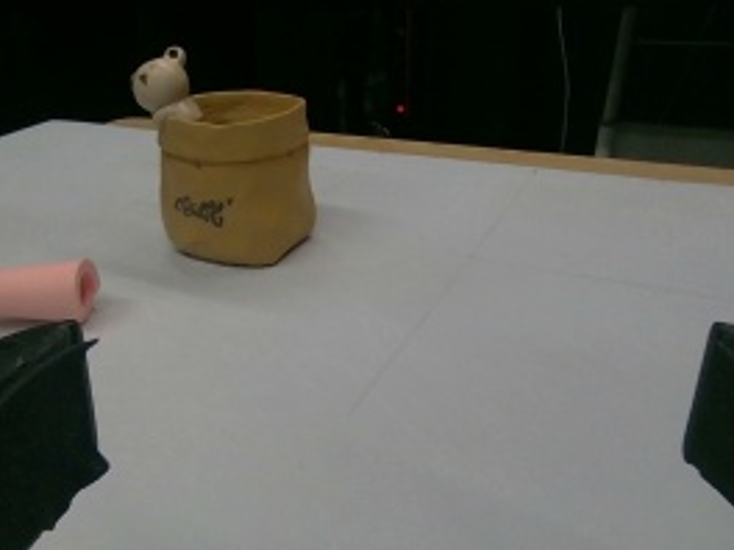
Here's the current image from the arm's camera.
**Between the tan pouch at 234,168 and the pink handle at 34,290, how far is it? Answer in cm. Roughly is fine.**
Roughly 11 cm

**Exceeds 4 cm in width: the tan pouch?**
Yes

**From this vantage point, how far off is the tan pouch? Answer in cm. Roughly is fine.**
Roughly 29 cm

